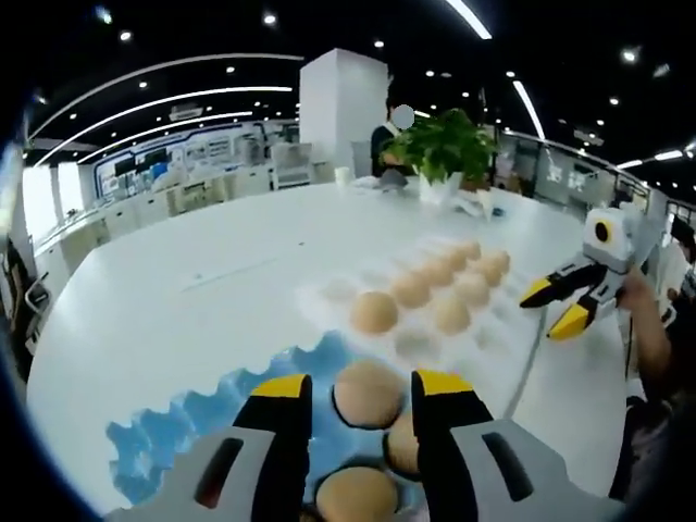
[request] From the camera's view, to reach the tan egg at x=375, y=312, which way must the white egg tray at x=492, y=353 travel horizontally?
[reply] left
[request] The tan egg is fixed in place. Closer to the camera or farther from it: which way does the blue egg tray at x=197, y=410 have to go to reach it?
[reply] farther
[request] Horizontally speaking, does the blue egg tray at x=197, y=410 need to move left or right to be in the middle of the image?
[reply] right
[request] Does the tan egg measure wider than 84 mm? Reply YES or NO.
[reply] NO.
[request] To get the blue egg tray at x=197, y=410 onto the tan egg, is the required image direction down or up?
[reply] up
